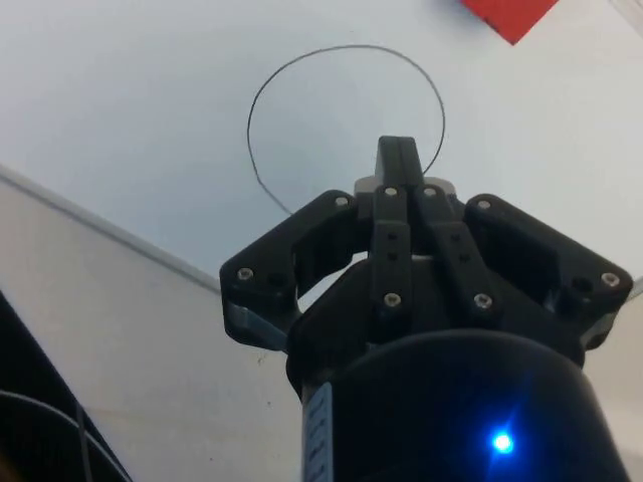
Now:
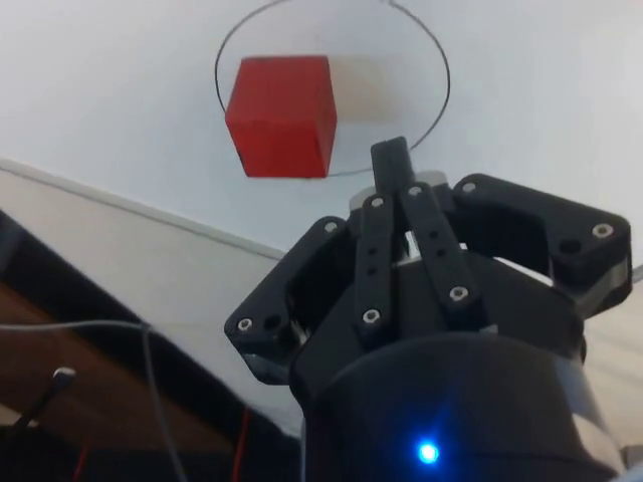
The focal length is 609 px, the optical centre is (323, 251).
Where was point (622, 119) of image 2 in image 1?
[560, 189]
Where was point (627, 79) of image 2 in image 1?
[569, 155]
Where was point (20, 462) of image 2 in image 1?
out of view
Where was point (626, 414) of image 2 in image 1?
out of view
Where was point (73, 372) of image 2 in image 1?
out of view
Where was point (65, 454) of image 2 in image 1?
out of view
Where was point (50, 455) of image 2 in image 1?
out of view
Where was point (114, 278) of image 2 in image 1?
[50, 319]
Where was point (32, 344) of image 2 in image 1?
out of view
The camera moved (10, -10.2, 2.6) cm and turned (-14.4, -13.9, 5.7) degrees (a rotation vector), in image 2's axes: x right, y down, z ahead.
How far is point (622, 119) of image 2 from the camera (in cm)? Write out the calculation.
Same point in image 1: (560, 189)
Lens distortion: small
Corrected for the turn = (560, 189) rotated by (14.4, 13.9, -5.7) degrees = (760, -33)
Shift in y = -33 - 119 = -152 px
Pixels from centre = -33 - 251 = -284 px
Depth = (focal length × move down - pixels from centre × move ahead) / shift = (609 × (-10.2) - (-284) × 2.6) / (-152) = (-6211.8 - (-738.4)) / (-152) = -5473.4 / (-152) = 36.0 cm
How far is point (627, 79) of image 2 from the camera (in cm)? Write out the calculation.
Same point in image 1: (569, 155)
Lens distortion: small
Corrected for the turn = (569, 155) rotated by (14.4, 13.9, -5.7) degrees = (775, -81)
Shift in y = -81 - 79 = -160 px
Pixels from centre = -81 - 251 = -332 px
Depth = (focal length × move down - pixels from centre × move ahead) / shift = (609 × (-10.2) - (-332) × 2.6) / (-160) = (-6211.8 - (-863.2)) / (-160) = -5348.6 / (-160) = 33.4 cm
